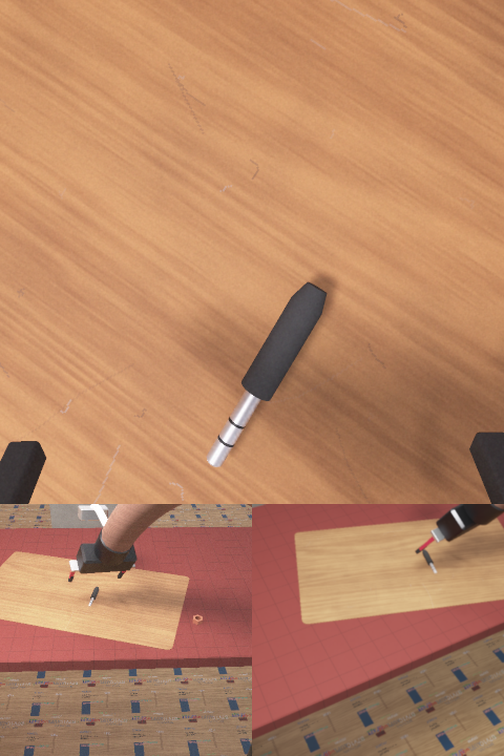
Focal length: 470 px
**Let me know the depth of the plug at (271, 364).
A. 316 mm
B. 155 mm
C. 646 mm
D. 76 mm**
B. 155 mm

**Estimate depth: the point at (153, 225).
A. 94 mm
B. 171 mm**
B. 171 mm

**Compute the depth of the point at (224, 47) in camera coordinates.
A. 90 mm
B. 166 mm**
B. 166 mm

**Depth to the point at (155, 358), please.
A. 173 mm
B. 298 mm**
A. 173 mm

